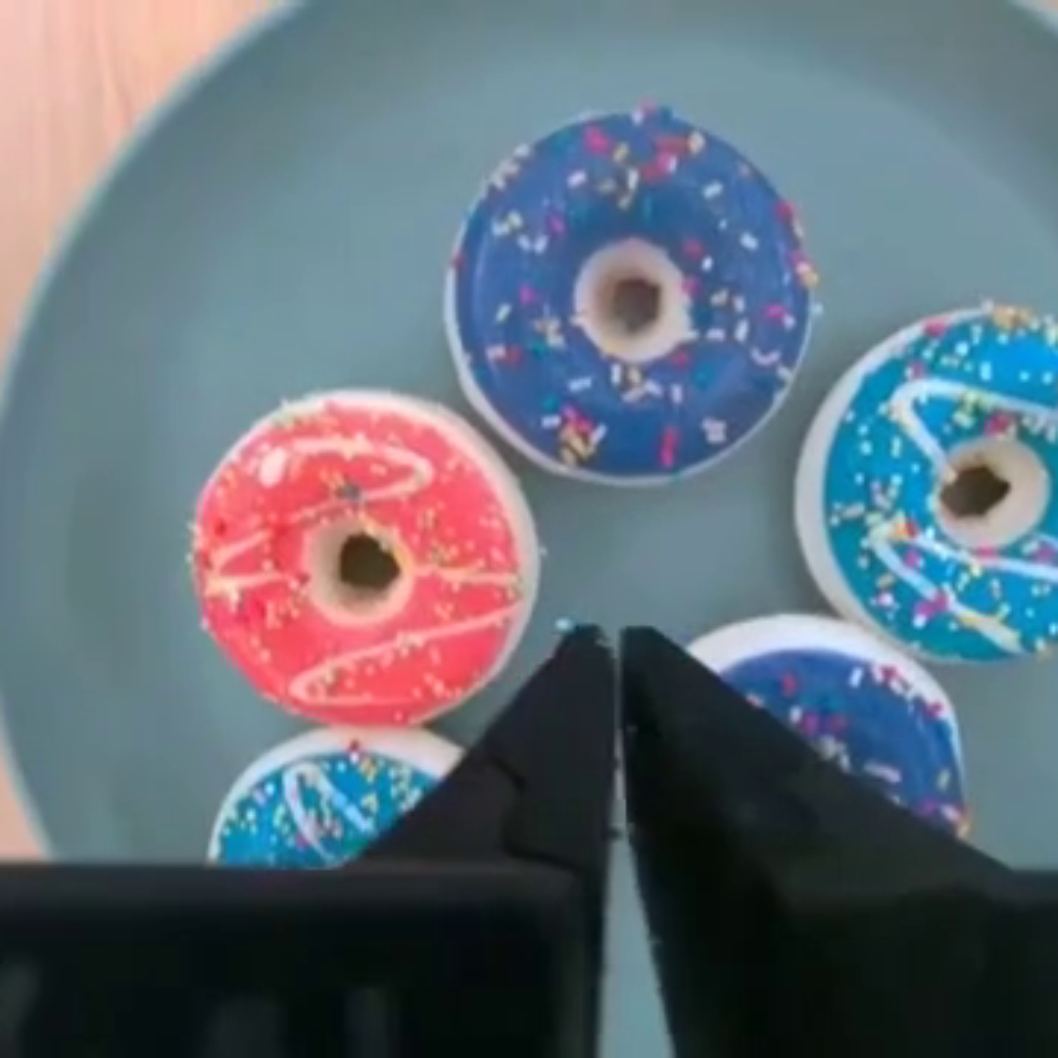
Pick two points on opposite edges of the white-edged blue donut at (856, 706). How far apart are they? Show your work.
True span ≈ 3.6 cm
Edges: (734, 623), (964, 770)
Span in pixels = sqrt((964 - 734)^2 + (770 - 623)^2) = 273 px
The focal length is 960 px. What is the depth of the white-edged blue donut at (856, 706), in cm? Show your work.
Depth = focal length * true span / span in pixels = 960 * 3.6 / 273 = 12.7 cm
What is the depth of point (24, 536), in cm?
13.1
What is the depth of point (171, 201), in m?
0.12
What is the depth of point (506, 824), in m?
0.06
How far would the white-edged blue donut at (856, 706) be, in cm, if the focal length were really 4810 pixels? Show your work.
Depth = focal length * true span / span in pixels = 4810 * 3.6 / 273 = 63.4 cm
